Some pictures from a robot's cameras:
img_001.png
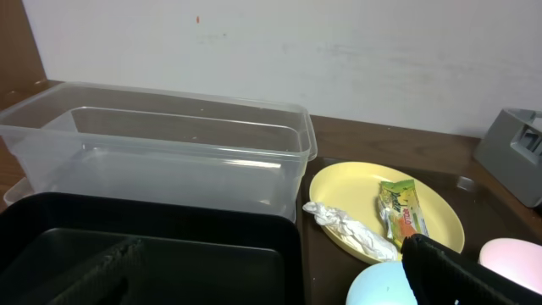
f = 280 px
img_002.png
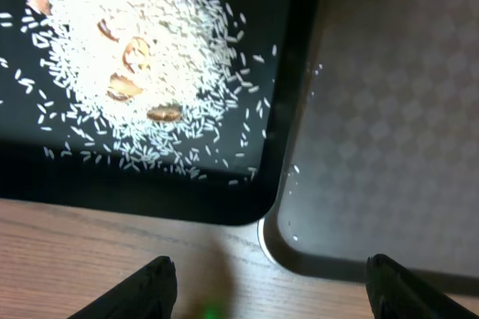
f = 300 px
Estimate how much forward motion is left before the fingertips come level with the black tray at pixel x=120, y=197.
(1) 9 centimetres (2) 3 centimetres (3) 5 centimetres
(1)
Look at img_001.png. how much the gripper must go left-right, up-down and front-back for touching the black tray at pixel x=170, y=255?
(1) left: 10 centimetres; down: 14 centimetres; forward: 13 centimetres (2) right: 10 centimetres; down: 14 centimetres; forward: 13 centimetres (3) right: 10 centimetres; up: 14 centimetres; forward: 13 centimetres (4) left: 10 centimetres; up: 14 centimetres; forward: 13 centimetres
(1)
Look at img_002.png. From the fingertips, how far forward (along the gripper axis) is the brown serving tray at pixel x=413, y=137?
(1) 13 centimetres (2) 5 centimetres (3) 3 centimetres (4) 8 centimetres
(1)
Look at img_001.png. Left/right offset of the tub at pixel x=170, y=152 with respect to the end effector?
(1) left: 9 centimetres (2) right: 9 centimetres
(1)
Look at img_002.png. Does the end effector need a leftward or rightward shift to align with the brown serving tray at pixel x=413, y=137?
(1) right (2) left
(1)
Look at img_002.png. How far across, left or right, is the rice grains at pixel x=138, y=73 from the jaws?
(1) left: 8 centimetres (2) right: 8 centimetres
(1)
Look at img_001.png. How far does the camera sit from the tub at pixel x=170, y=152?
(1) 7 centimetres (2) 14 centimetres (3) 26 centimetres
(3)
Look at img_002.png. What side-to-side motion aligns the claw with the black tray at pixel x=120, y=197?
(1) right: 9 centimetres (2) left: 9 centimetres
(2)
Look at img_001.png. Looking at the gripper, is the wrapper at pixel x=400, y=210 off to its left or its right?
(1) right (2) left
(1)
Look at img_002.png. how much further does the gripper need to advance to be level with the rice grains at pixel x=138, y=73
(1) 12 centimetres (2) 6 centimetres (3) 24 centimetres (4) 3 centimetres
(1)
